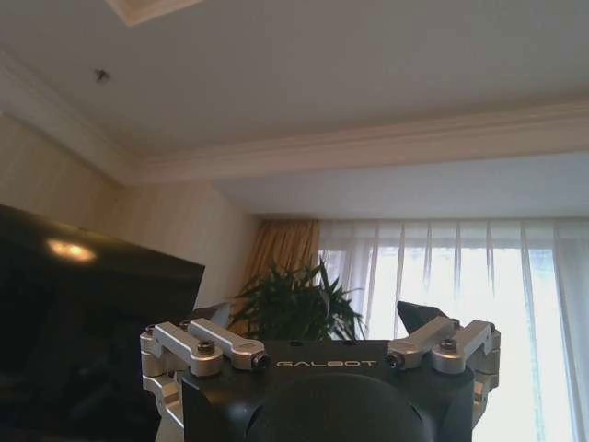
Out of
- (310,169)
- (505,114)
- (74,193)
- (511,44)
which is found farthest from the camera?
(74,193)

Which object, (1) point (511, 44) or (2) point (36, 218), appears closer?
(1) point (511, 44)

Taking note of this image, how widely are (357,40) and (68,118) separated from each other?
1.90 meters

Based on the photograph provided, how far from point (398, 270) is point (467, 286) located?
17.38 inches

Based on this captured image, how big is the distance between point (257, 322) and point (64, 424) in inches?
37.14

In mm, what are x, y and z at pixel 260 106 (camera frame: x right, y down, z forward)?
(-192, -647, 1983)

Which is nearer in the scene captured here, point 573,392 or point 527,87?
point 527,87

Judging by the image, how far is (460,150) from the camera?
1.75 m

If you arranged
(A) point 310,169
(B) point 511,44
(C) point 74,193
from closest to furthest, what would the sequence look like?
(B) point 511,44, (A) point 310,169, (C) point 74,193

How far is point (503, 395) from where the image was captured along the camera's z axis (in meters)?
1.97

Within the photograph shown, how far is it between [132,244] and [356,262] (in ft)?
5.07

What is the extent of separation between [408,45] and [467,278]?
1.51 meters

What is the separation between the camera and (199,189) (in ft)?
7.96

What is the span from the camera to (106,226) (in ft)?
8.62

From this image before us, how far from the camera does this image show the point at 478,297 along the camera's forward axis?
2247mm

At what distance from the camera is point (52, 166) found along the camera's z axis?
7.692 ft

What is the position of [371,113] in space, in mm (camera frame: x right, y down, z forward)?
(394, -578, 1889)

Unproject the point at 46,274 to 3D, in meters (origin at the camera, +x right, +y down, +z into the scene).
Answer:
(-1.188, 0.241, 1.709)

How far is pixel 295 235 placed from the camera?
9.241ft

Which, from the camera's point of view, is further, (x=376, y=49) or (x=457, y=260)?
(x=457, y=260)

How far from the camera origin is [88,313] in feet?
5.70

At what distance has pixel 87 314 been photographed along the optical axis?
1.74 metres

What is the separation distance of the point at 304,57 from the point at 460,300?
172.0 centimetres
